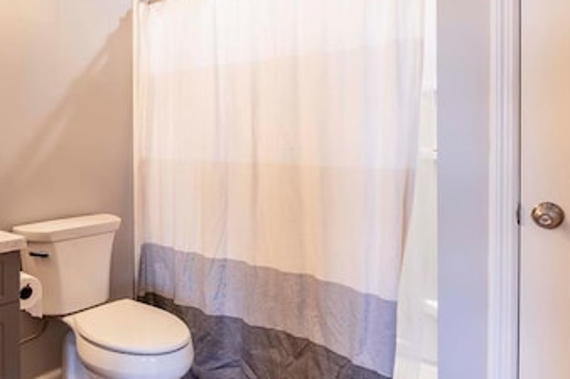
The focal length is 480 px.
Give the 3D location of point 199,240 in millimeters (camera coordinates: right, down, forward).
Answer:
(-395, 225, 2147)

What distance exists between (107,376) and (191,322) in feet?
1.90

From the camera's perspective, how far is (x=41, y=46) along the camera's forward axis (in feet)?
6.15

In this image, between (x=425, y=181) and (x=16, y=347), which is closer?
(x=16, y=347)

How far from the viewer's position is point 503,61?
1.41 metres

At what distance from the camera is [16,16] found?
69.5 inches

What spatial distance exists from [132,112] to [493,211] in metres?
1.66

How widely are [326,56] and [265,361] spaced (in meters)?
1.23

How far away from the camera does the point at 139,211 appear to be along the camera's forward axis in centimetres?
234

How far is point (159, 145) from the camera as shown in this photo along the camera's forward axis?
224 centimetres

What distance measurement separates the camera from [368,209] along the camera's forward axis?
173 centimetres

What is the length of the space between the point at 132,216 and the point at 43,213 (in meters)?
0.52

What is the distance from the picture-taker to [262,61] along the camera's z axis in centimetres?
190

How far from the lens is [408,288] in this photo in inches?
67.4

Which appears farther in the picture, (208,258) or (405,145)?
(208,258)

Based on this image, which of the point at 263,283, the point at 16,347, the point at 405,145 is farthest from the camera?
the point at 263,283

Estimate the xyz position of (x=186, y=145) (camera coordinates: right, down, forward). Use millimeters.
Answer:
(-461, -203, 2144)

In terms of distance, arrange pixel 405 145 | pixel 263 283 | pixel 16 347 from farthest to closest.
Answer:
1. pixel 263 283
2. pixel 405 145
3. pixel 16 347

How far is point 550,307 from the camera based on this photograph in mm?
1445

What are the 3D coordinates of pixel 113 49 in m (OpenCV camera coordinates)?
(-0.85, -0.69, 2.20)

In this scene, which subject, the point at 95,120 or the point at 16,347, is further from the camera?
the point at 95,120

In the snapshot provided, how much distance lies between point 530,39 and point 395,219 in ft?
2.14

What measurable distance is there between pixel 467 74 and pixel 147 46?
147 cm
